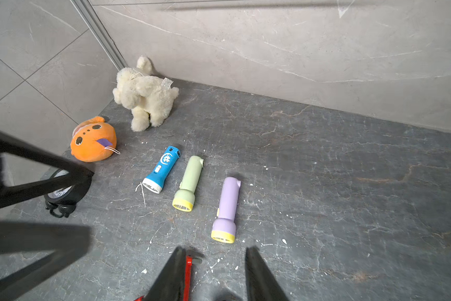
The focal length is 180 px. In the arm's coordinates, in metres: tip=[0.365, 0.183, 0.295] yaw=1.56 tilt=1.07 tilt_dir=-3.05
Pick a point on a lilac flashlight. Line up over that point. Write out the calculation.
Lilac flashlight: at (223, 227)
Spot straight below the gripper: (245, 274)
Offset right in the image ≈ -0.033 m
Offset up in the image ≈ 0.069 m
Image right, in the arm's axes = (cos(yaw), sin(yaw)) = (cos(1.56), sin(1.56)) = (0.011, 1.000)
Image up, in the arm's axes = (-sin(yaw), cos(yaw)) = (-1.000, 0.011)
Move = offset right × image right + offset up × image up = -0.033 × (0.011, 1.000) + 0.069 × (-1.000, 0.011) = (-0.069, -0.032) m
Target = tip + move = (0.365, 0.183) + (-0.069, -0.032) = (0.296, 0.151) m
Distance to move = √((-0.069)² + (-0.032)²) = 0.076 m
Already lined up (within 0.02 m)? 0.076 ≥ 0.02, so no
